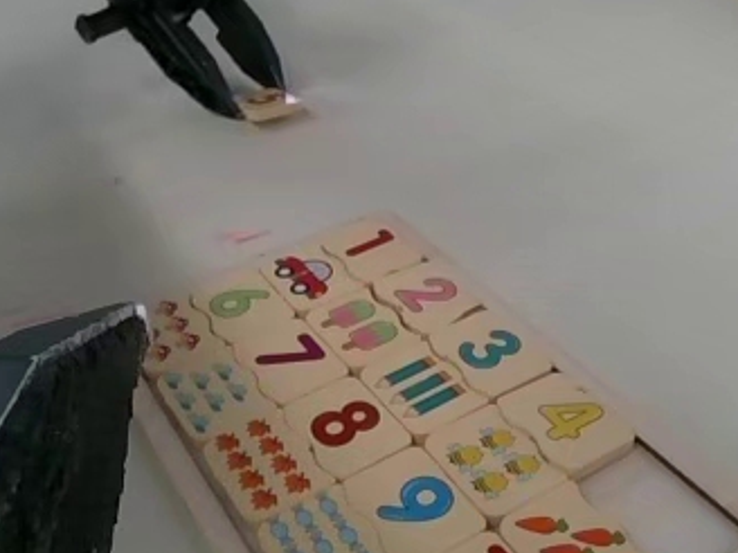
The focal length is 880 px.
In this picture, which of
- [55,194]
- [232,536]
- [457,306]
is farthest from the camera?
[55,194]

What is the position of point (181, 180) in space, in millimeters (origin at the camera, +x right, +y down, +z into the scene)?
(-85, -43, 397)

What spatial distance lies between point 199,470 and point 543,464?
0.100 meters

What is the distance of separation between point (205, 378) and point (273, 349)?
25 mm

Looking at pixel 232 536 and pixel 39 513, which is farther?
pixel 232 536

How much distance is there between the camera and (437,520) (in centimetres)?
23.5

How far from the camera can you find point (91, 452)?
8.4cm

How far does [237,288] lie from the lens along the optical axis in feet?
1.063

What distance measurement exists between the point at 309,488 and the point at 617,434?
92 millimetres

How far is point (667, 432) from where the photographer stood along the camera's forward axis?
0.850 ft

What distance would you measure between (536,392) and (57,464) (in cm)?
21.2

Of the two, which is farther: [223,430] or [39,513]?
[223,430]

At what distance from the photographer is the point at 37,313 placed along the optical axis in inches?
12.82

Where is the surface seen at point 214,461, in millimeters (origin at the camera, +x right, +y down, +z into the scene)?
(-45, 55, 257)

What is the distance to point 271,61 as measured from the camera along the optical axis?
18.03 inches

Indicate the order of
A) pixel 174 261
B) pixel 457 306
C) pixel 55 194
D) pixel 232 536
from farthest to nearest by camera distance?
pixel 55 194, pixel 174 261, pixel 457 306, pixel 232 536

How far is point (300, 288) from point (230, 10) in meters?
0.203

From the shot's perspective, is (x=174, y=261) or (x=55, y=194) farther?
(x=55, y=194)

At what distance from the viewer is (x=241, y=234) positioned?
1.181 ft

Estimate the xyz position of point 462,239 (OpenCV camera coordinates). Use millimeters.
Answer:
(37, -14, 347)

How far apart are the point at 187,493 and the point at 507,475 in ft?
0.300

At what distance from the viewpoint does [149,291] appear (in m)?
0.332

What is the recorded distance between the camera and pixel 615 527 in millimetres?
231
